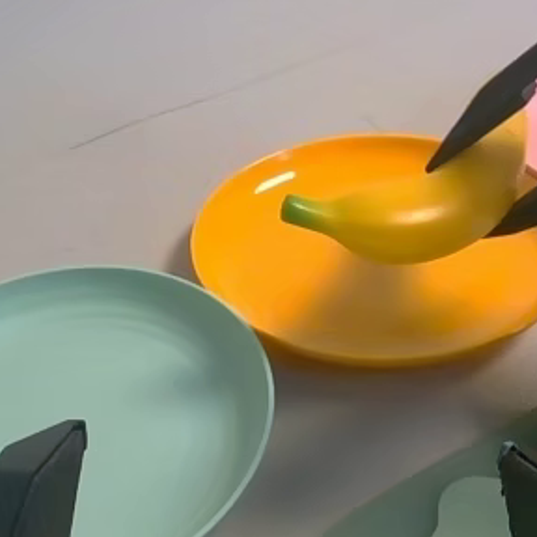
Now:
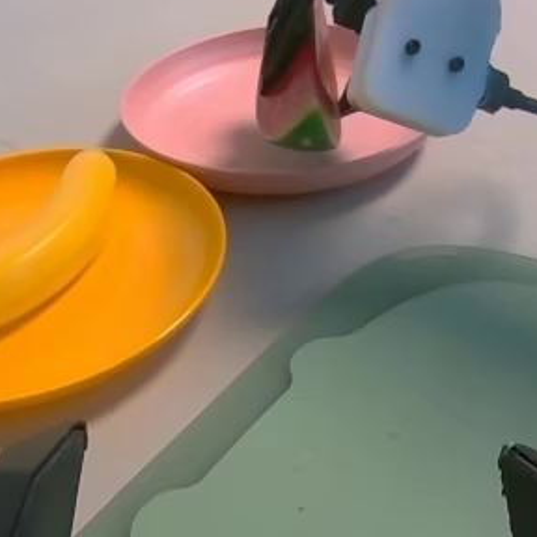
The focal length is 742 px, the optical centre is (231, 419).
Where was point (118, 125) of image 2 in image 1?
hidden
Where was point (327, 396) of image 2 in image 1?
out of view
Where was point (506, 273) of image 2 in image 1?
out of view
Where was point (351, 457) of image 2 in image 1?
out of view
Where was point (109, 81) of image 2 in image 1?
[481, 77]
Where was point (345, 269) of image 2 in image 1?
out of view
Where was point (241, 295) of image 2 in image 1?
out of view
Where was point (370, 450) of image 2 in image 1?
out of view
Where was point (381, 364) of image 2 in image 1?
out of view
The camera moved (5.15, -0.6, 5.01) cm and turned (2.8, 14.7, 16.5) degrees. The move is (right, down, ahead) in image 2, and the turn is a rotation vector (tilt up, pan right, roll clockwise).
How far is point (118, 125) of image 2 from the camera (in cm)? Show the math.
Same point in image 1: hidden, so can't triangulate
Depth: about 47.1 cm
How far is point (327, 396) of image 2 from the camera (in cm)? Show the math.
Same point in image 1: out of view, so can't triangulate
Depth: about 30.6 cm
